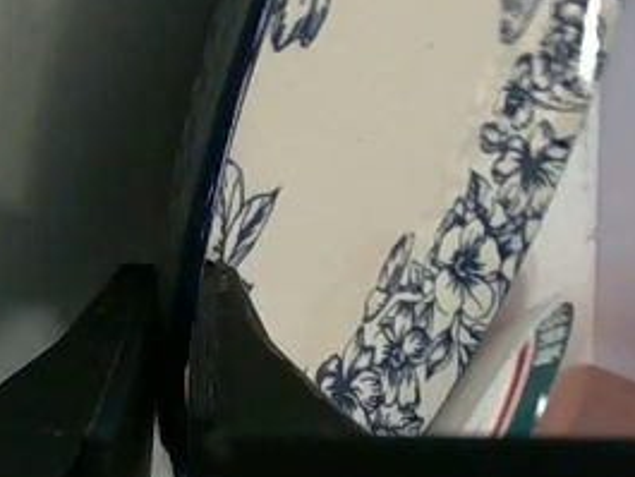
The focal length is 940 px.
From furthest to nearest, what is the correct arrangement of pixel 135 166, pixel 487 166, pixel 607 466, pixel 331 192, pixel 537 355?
1. pixel 537 355
2. pixel 487 166
3. pixel 331 192
4. pixel 135 166
5. pixel 607 466

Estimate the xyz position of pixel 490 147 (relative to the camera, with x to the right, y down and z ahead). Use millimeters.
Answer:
(47, -26, 267)

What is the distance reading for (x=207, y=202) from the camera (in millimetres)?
117

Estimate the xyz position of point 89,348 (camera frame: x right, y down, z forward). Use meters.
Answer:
(-0.025, 0.012, 0.103)

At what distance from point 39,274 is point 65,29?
0.120 ft

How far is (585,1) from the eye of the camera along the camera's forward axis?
0.271 meters

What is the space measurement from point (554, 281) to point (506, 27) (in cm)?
27.2

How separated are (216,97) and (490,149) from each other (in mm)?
165

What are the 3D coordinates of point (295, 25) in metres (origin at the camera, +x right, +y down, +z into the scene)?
(-0.004, -0.035, 0.153)

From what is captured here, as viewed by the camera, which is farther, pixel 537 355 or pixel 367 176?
pixel 537 355

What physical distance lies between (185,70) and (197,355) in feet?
0.176

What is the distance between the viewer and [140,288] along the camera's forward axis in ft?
0.420

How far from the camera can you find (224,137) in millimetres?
115

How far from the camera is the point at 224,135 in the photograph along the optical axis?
4.54 inches

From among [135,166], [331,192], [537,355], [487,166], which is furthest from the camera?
[537,355]

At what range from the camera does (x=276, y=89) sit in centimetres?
15.6

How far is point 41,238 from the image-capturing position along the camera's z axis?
0.128 metres

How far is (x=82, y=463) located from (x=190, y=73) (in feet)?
0.268

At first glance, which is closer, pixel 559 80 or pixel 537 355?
pixel 559 80

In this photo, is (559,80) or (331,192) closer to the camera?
(331,192)

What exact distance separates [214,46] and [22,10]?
24 millimetres

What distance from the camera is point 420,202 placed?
9.55 inches

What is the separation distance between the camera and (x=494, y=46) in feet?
0.794
